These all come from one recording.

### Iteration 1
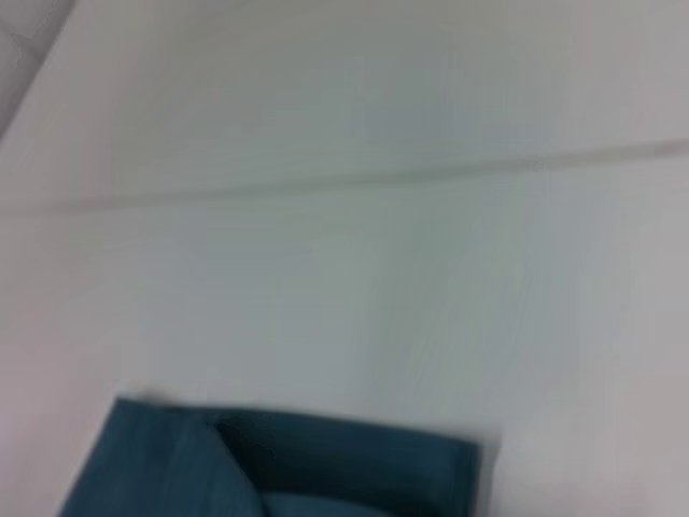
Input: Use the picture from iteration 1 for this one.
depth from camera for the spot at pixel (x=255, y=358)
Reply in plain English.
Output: 39.8 cm, roughly.

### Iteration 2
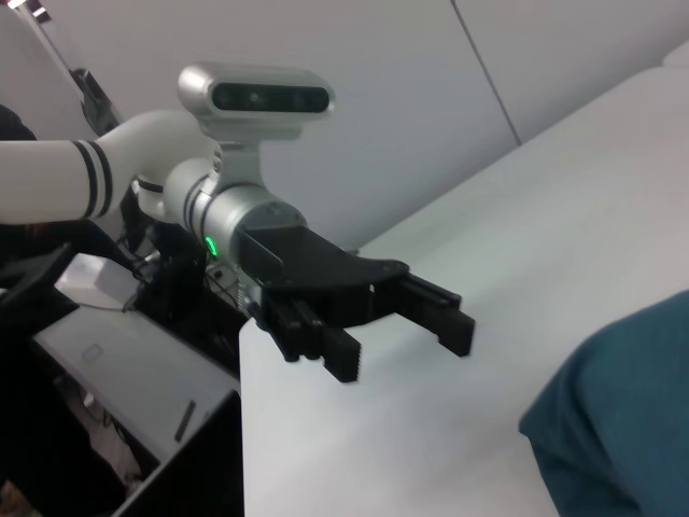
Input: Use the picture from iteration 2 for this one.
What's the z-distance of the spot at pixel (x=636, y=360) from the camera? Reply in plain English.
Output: The spot at pixel (x=636, y=360) sits about 29.7 cm away.
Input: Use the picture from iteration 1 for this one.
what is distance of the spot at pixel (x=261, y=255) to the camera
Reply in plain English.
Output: The spot at pixel (x=261, y=255) sits about 44.0 cm away.
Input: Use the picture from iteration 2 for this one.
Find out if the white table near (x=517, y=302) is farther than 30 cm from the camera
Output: Yes
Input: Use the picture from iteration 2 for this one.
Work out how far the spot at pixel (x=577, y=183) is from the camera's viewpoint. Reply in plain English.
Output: 62.7 cm from the camera.
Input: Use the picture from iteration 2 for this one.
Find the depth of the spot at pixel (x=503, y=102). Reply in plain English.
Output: Around 81.5 cm.
